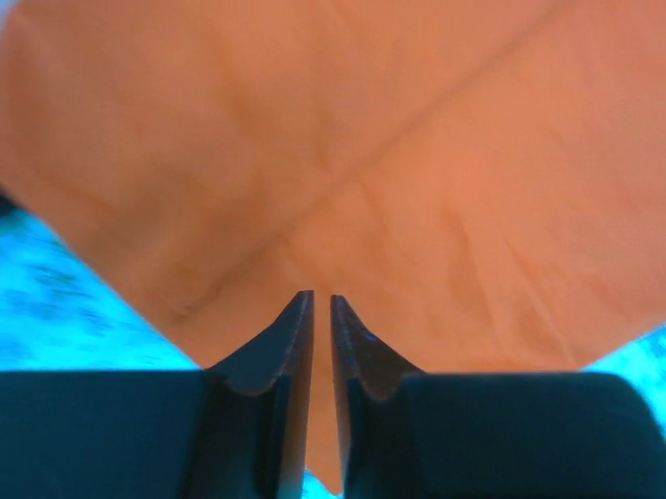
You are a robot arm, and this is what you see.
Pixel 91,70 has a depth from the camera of 16.9 centimetres.
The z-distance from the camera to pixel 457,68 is 17.8 centimetres.
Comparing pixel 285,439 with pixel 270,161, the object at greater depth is pixel 270,161.
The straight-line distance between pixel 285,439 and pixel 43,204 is 18.1 centimetres.
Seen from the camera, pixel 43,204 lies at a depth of 18.9 centimetres.
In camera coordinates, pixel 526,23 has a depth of 17.3 centimetres.
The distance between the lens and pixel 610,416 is 3.1 centimetres.
